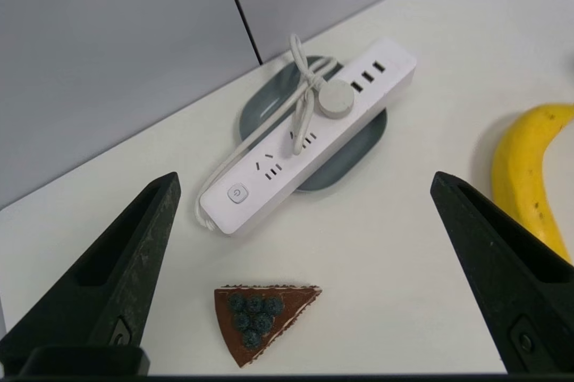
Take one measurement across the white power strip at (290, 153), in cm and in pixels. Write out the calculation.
Real size ≈ 24.4 cm
Edge pixels: (214, 222), (405, 51)
Apparent size = √((405 − 214)² + (222 − 51)²) = 256 px
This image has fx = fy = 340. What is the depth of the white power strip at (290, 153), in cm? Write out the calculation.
Distance from the camera = focal length × real size / apparent size = 340 × 24.4 / 256 = 32.4 cm
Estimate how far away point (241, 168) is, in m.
0.321
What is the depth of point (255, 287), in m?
0.313
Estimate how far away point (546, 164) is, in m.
0.324
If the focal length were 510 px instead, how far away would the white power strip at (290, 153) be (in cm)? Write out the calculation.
Distance from the camera = focal length × real size / apparent size = 510 × 24.4 / 256 = 48.6 cm
